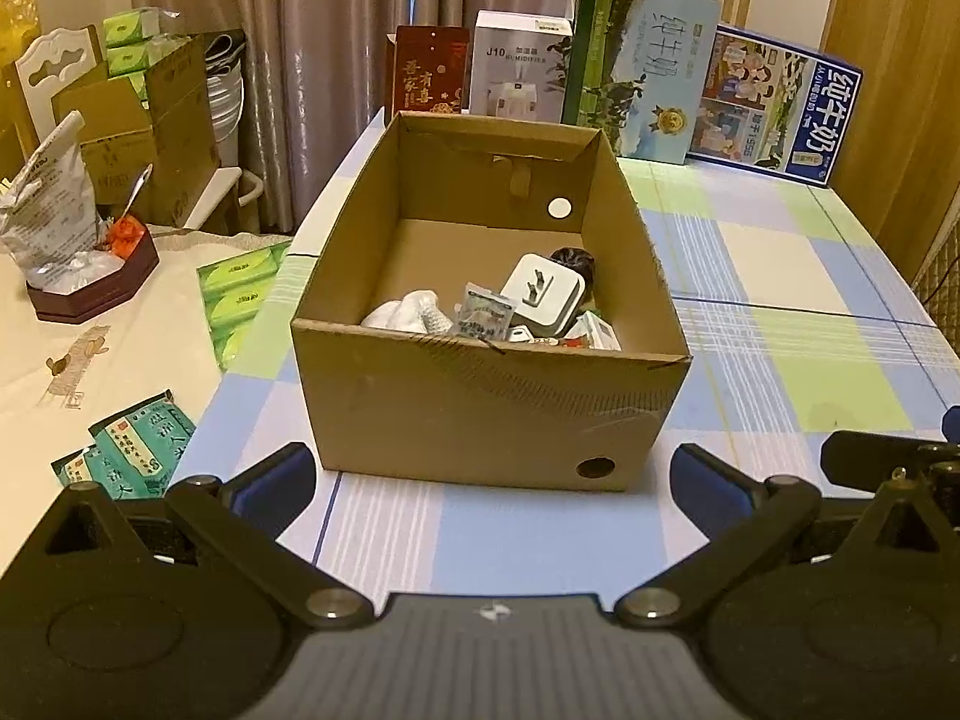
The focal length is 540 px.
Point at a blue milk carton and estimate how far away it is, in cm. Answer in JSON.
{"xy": [773, 106], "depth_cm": 73.9}
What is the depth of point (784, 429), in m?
0.411
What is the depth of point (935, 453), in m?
0.113
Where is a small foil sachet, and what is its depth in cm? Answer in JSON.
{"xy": [482, 316], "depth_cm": 40.2}
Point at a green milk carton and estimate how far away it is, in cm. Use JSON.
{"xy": [639, 72], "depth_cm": 69.6}
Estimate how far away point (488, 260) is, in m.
0.556
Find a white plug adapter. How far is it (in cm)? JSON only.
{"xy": [543, 298], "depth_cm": 45.3}
